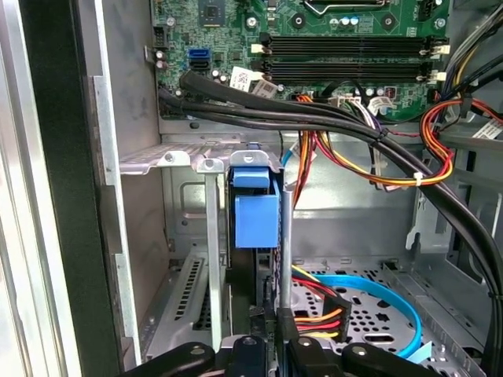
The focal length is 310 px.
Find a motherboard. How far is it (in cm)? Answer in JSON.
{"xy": [345, 39], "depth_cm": 25.8}
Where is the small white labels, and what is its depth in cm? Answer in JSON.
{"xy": [244, 78], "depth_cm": 20.0}
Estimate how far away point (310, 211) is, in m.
0.317
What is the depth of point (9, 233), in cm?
13.0
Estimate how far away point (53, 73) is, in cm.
11.7
